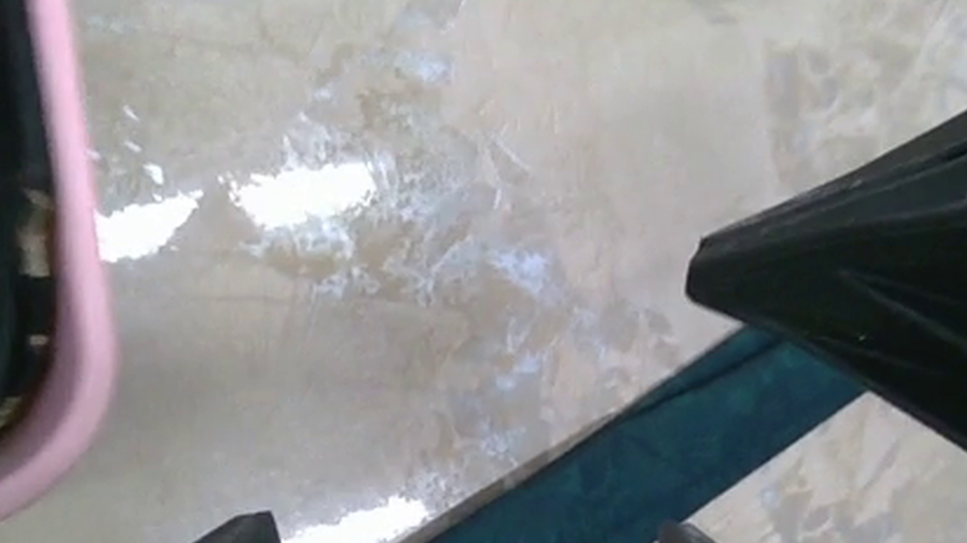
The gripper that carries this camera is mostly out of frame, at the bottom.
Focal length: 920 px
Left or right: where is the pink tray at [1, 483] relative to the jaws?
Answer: left
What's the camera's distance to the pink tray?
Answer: approx. 14.2 cm
